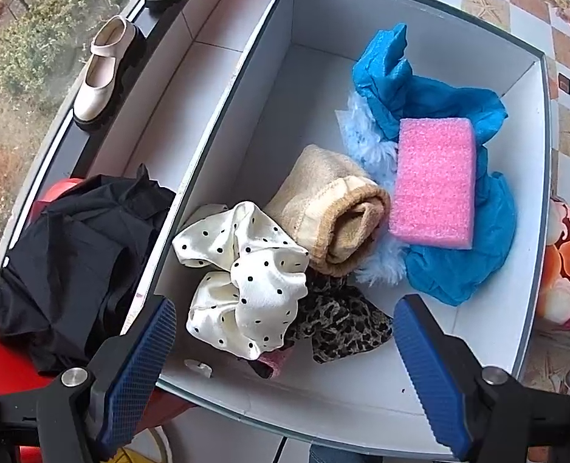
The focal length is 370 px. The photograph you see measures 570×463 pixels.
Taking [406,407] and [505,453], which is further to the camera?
[406,407]

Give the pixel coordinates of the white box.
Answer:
(530, 277)

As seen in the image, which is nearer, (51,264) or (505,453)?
(505,453)

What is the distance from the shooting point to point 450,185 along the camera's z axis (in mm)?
181

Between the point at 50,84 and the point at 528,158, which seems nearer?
the point at 528,158

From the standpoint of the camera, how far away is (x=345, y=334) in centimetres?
23.5

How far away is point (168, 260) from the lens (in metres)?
0.188

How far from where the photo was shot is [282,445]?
30.37 inches

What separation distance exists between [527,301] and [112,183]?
515mm

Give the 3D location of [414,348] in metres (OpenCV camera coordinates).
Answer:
(0.036, 0.033, 0.096)

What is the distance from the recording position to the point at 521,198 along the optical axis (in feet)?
0.724

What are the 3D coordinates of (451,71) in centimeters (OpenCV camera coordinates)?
(14.4, -13.5, 27.7)

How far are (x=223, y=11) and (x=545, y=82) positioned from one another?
3.249 feet

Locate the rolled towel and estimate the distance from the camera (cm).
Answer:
(330,210), 19.0 cm

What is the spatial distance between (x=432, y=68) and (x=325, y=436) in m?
0.290

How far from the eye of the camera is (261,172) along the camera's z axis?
28.9 cm

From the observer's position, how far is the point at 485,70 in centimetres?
25.8

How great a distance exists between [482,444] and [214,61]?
1025 millimetres

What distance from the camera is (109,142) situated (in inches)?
29.40
